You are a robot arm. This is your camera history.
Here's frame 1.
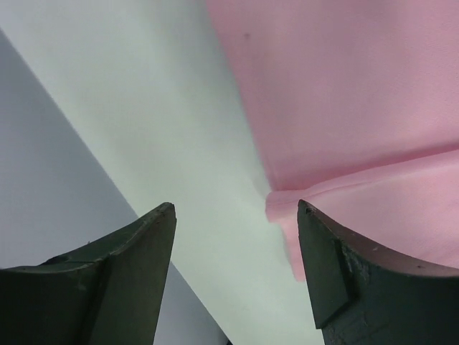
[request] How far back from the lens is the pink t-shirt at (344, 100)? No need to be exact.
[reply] It's about 17 centimetres away.
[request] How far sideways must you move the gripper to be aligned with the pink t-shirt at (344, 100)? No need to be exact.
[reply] It comes to 7 centimetres right.
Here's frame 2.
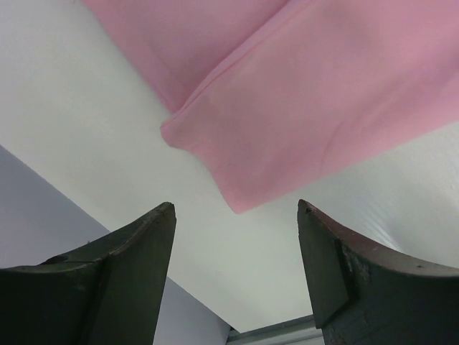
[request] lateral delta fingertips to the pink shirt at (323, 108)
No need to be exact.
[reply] Best guess: 6 centimetres right.
